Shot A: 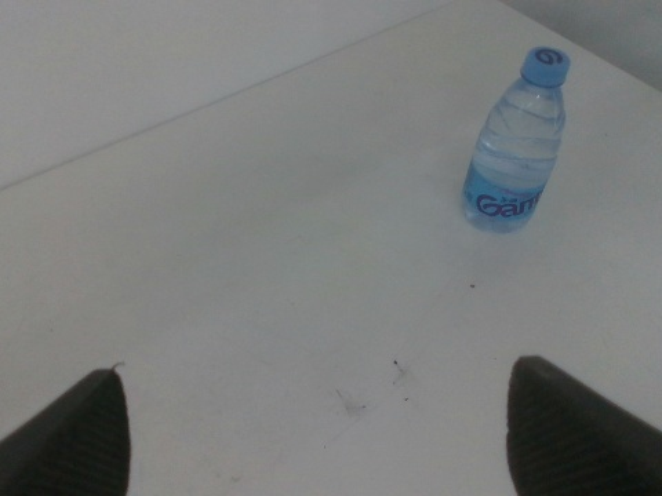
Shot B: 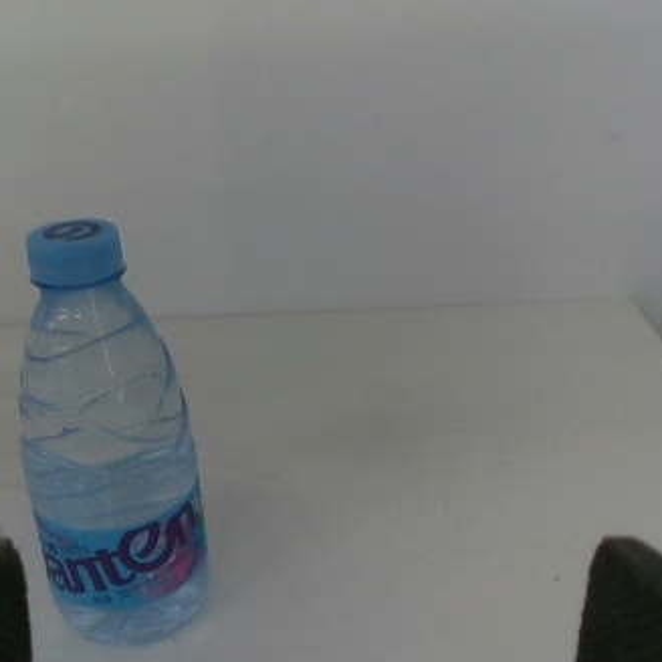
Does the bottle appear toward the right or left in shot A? right
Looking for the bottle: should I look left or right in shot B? left
